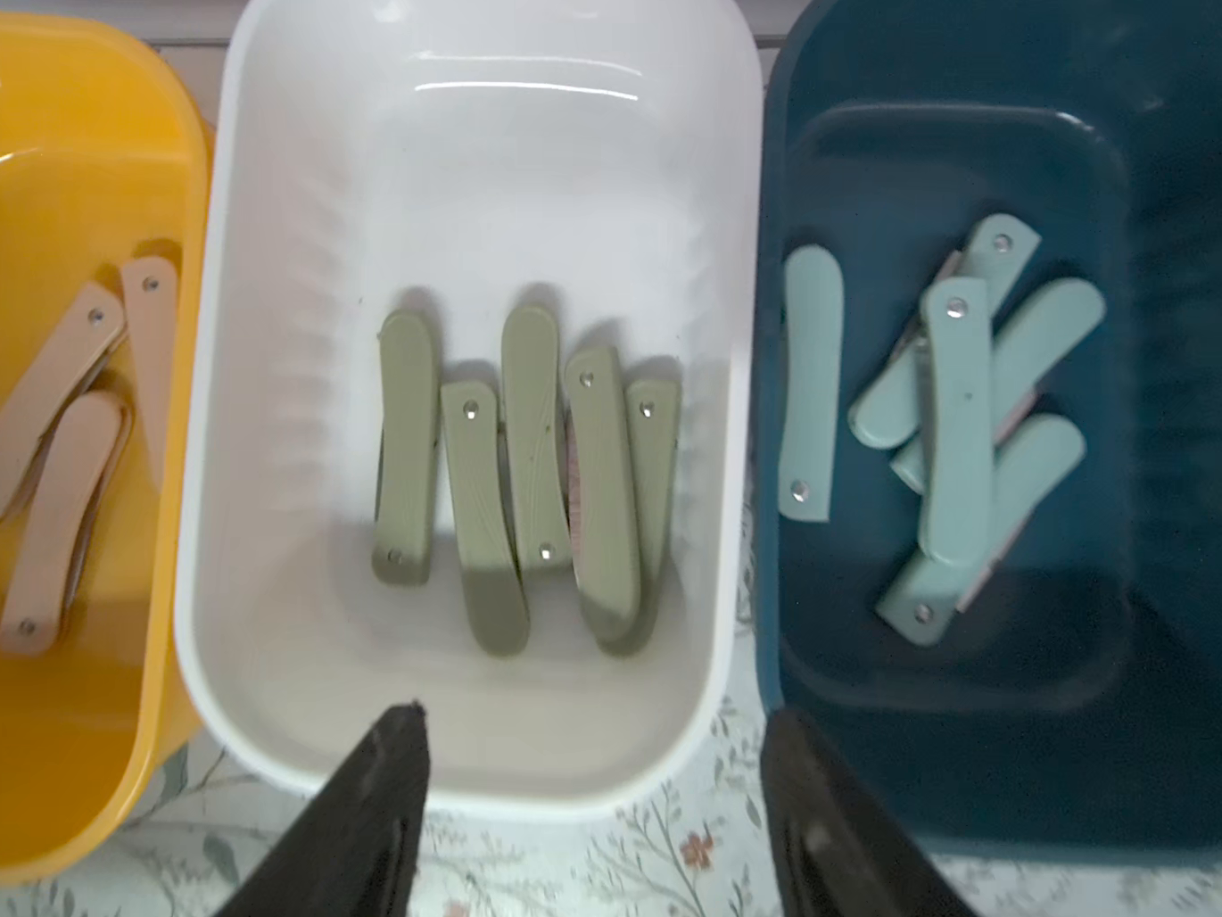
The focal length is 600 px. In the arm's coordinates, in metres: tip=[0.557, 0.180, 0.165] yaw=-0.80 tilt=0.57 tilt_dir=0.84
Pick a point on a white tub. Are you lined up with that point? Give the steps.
White tub: pixel (487, 12)
Where the gripper would land: (610, 592)
Gap right in the image ≈ -0.043 m
Gap up in the image ≈ 0.190 m
Image right, in the arm's axes = (cos(yaw), sin(yaw)) = (cos(-0.80), sin(-0.80)) = (0.697, -0.717)
Image up, in the arm's axes = (-sin(yaw), cos(yaw)) = (0.717, 0.697)
Move = gap right * image right + gap up * image up = -0.043 * (0.697, -0.717) + 0.190 * (0.717, 0.697) = (0.106, 0.163) m
Target = tip + move = (0.557, 0.180) + (0.106, 0.163) = (0.663, 0.343) m
Distance to move = sqrt(0.106^2 + 0.163^2) = 0.194 m
Lined up (within 0.02 m)? 0.194 >= 0.02, so no
